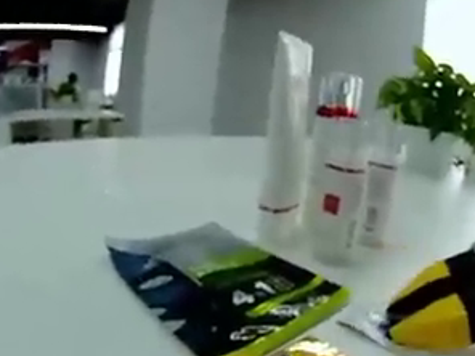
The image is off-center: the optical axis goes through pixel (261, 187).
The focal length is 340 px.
<question>Compute the position of the white tube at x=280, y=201 relative to the camera in centimeters. Axis convention: x right, y down, z forward.</question>
<answer>[1.1, 0.0, 30.2]</answer>
<question>camera frame is x right, y down, z forward. where is the potted plant, in centimeters?</question>
<answer>[49.5, -26.5, 85.9]</answer>
<question>Identify the gold foil packet and give its position relative to the camera as x, y, z in centimeters, using the axes x right, y down, z forward.</question>
<answer>[2.3, 8.1, 17.8]</answer>
